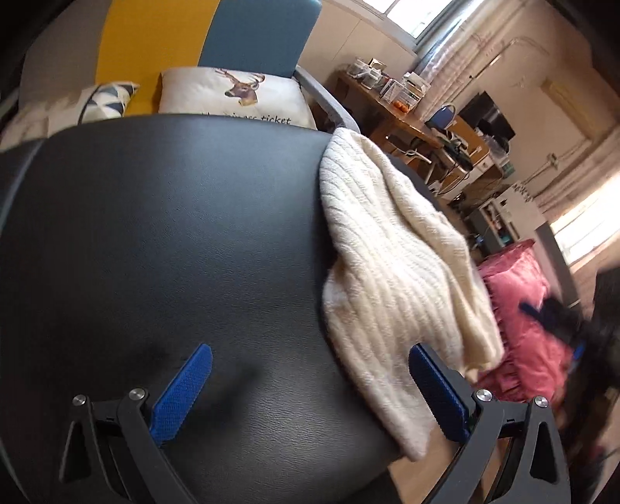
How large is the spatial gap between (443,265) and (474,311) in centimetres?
8.5

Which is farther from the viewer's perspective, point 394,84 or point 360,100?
point 360,100

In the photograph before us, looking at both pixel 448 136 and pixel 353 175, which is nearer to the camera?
pixel 353 175

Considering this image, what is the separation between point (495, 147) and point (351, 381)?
2410mm

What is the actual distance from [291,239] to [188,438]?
228 millimetres

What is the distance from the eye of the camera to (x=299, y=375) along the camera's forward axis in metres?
0.202

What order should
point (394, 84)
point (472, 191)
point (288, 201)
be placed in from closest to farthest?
point (288, 201) → point (394, 84) → point (472, 191)

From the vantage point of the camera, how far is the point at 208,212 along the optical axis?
0.786 ft

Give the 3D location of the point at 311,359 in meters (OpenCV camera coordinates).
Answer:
(0.002, 0.084, 0.215)

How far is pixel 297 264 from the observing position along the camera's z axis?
0.258 m

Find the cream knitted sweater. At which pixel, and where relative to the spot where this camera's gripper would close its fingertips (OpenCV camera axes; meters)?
[391,263], offset (0.098, -0.043, 0.140)

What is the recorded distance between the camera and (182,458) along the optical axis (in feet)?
0.407

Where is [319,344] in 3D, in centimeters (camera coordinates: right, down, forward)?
(1.0, 7.2, 22.5)

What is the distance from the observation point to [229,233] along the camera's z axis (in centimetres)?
23.9

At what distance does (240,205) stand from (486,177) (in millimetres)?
2843

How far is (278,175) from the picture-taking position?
1.042ft

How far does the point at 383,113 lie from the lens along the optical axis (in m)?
0.872

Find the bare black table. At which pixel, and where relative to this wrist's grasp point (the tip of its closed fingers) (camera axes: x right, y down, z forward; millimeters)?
[163, 240], offset (-142, -65, 70)

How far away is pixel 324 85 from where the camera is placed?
1.049 metres
